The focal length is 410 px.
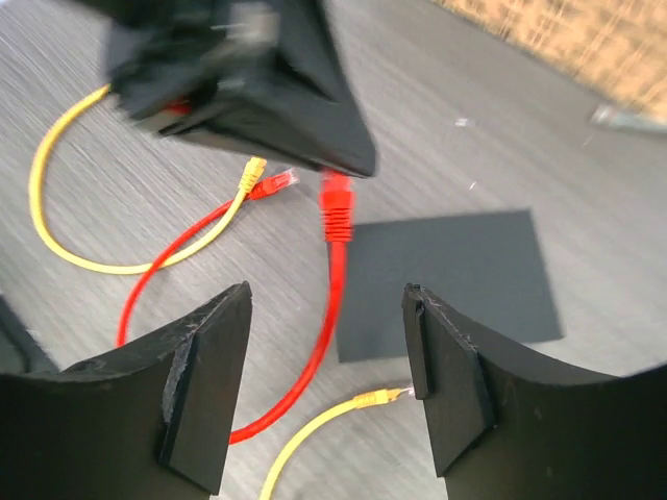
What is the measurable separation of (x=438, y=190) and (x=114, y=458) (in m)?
0.311

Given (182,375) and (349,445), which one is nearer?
(182,375)

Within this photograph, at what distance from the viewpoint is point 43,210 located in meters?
0.338

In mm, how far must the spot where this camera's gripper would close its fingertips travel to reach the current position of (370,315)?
138

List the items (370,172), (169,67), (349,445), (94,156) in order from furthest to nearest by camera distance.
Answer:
(94,156) > (349,445) > (370,172) > (169,67)

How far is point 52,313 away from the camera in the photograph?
0.312 metres

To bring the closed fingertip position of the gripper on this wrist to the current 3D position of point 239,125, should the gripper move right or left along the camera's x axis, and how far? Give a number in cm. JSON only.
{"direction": "left", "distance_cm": 2.7}

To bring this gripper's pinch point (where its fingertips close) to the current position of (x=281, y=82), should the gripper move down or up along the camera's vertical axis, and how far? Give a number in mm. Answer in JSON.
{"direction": "up", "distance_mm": 68}

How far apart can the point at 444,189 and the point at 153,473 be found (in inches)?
12.03

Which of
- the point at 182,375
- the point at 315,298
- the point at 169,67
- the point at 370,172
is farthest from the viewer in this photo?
the point at 315,298

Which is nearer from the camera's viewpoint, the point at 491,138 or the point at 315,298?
the point at 315,298

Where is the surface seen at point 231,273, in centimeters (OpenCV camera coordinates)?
(-8.1, 1.9, 31.9)

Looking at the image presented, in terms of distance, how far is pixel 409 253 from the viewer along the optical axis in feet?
0.967

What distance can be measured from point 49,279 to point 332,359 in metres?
0.233

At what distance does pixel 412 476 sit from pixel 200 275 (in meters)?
0.211

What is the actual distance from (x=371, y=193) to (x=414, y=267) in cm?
8.0

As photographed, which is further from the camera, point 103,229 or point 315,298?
point 103,229

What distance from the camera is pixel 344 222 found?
0.174 meters

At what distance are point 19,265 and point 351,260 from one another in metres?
0.267

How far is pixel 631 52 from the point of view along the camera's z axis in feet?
1.092

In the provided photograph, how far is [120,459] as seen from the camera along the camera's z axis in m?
0.064

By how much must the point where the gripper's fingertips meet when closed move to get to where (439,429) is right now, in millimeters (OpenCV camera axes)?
(30, 29, -43)

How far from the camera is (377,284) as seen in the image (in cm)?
28.8

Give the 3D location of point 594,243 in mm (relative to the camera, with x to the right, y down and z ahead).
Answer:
(207, -5, 322)

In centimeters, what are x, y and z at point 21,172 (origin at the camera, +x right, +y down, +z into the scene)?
(-27.2, -6.7, 35.0)

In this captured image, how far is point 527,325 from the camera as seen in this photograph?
0.913ft

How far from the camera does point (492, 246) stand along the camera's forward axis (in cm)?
29.6
